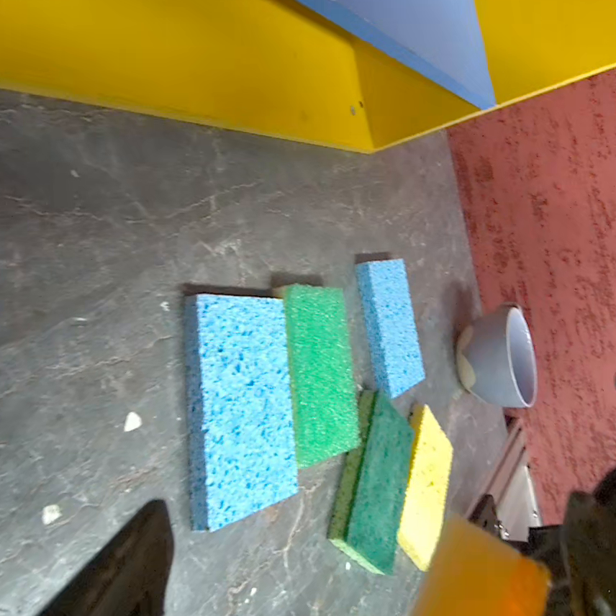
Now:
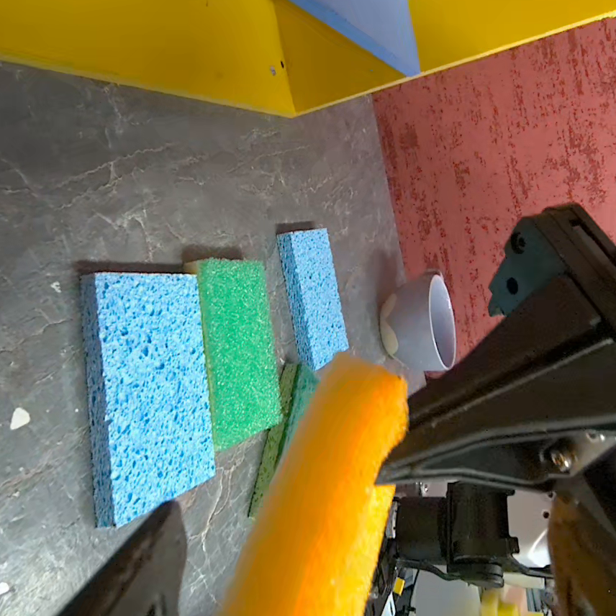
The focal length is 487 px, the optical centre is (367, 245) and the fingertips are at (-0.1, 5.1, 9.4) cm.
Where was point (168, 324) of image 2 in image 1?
[257, 344]
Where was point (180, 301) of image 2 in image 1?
[268, 323]
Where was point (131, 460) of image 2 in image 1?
[223, 469]
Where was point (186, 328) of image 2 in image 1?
[273, 349]
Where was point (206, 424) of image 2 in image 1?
[289, 442]
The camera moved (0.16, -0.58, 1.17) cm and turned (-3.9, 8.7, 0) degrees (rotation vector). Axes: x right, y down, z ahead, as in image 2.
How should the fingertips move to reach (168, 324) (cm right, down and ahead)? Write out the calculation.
In image 1: (257, 344)
Lens distortion: small
Without the rotation = (257, 344) rotated by (3.9, -8.7, 0) degrees = (178, 314)
Parallax in x = 178 − 168 = 10 px
Pixels from centre = 178 − 367 = -189 px
Depth = (focal length × move right − pixels from centre × move ahead) / parallax = (487 × 0.16 − (-189) × 1.17) / 10 = (77.92 − (-221.13)) / 10 = 299.05 / 10 = 29.9 cm
Right of the camera ≈ -12.3 cm
Down from the camera ≈ 4.6 cm
Offset = (right, down, depth) − fingertips = (-12.3, 4.6, 29.9) − (-0.1, 5.1, 9.4) = (-12.2, -0.5, 20.5) cm
Would the fingertips close on that exact spot? no
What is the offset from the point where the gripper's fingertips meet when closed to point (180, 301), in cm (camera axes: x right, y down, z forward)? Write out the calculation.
In image 1: (268, 323)
Lens distortion: small
Without the rotation = (268, 323) rotated by (3.9, -8.7, 0) degrees = (189, 292)
Parallax in x = 189 − 180 = 9 px, too small to triangulate
Depth ≈ 30.3 cm
Right of the camera ≈ -11.7 cm
Down from the camera ≈ 3.3 cm
Offset = (right, down, depth) − fingertips = (-11.7, 3.3, 30.3) − (-0.1, 5.1, 9.4) = (-11.6, -1.8, 20.9) cm
Would the fingertips close on that exact spot? no
